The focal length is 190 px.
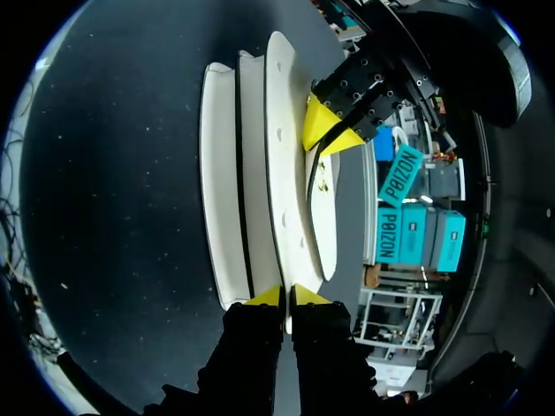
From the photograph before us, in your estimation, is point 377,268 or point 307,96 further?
point 377,268

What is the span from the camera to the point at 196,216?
11.7 cm

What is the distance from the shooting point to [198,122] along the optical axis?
0.371ft

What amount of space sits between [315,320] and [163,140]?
0.13m

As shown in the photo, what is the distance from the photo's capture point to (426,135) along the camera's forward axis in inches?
72.46

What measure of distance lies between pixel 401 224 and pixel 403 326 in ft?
9.11

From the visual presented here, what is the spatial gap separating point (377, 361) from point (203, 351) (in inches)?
170.53

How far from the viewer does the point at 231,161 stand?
0.12 metres

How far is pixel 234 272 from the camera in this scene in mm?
124

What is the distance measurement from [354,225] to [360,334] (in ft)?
12.03

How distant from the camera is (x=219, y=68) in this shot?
0.11 m

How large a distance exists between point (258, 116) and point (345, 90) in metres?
0.06

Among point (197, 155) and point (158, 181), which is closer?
point (158, 181)

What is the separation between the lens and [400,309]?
226.1 centimetres

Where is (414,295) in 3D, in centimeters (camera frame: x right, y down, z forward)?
(198.4, 126.0, 195.7)

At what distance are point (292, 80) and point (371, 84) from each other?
5.5cm

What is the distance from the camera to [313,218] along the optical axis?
0.14 metres

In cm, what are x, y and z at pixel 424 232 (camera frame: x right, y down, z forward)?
(84.3, 13.5, 82.7)

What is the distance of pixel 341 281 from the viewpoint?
0.39 m

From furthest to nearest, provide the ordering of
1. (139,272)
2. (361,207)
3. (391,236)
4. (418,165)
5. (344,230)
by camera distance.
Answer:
(391,236), (418,165), (361,207), (344,230), (139,272)

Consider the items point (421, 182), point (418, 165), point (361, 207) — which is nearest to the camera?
point (361, 207)

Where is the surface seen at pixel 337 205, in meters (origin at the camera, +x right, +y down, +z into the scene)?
(0.110, -0.005, 0.336)

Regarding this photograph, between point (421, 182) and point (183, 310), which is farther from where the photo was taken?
point (421, 182)
